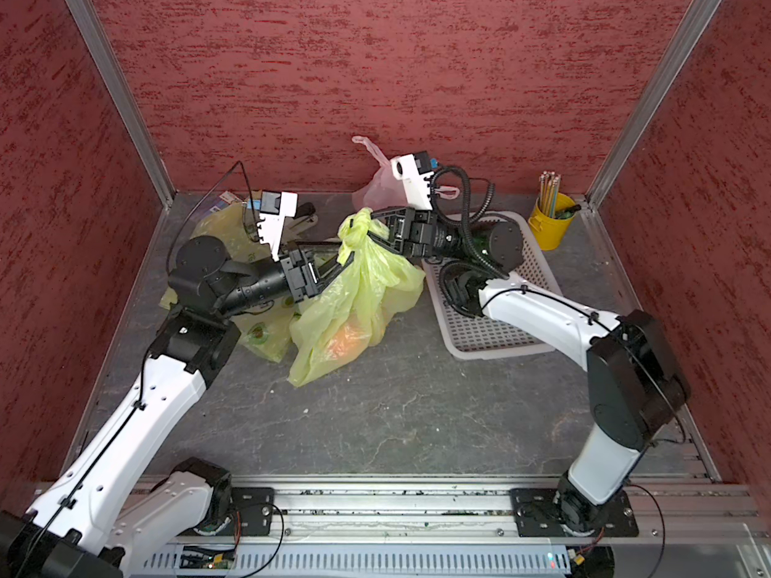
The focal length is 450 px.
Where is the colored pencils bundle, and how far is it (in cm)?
(549, 181), 102.4 cm
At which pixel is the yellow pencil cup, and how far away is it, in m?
(552, 233), 1.071 m
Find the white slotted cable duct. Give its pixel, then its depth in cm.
(163, 559), 71.6 cm
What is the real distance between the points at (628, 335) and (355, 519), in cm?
53.6
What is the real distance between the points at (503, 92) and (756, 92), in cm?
44.2
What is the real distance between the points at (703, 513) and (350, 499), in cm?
61.5
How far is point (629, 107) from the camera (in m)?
1.053
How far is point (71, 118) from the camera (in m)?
0.867
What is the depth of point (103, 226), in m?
0.970
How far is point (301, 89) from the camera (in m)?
1.009
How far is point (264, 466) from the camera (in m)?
0.805
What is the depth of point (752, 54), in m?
0.776
